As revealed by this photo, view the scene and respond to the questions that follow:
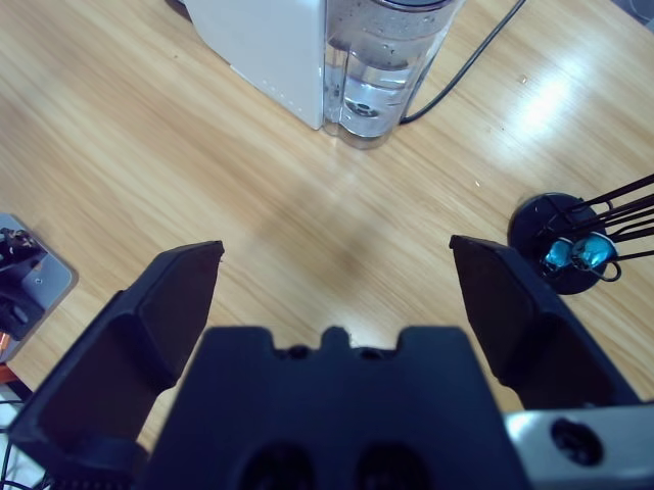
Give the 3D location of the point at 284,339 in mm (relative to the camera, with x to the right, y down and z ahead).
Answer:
(-50, 80, 299)

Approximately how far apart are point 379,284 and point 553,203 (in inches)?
8.25

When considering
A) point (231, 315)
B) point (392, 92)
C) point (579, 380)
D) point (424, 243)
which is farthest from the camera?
point (424, 243)

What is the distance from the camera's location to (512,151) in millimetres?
344

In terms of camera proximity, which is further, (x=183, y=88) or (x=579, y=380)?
(x=183, y=88)

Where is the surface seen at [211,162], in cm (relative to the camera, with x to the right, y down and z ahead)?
(-13.2, -10.2, 32.3)

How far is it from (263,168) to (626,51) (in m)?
0.493

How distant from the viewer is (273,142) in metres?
0.330

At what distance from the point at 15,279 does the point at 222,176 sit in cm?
21.7

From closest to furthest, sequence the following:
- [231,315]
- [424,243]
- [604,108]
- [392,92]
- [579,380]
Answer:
[579,380], [392,92], [231,315], [424,243], [604,108]

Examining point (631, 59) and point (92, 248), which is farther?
point (631, 59)

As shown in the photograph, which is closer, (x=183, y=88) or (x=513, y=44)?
(x=183, y=88)

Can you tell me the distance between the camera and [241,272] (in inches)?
12.06

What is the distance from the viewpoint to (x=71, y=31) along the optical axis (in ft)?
1.110

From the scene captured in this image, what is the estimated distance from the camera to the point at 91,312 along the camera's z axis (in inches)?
11.43

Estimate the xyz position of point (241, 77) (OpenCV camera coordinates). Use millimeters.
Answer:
(-105, -204, 340)

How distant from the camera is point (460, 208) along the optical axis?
0.331m

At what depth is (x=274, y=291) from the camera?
305mm

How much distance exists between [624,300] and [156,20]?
0.616 meters

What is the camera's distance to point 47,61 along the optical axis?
33.1 centimetres

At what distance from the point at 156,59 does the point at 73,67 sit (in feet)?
0.314

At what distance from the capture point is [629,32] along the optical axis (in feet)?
1.245

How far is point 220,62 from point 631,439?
1.397 feet
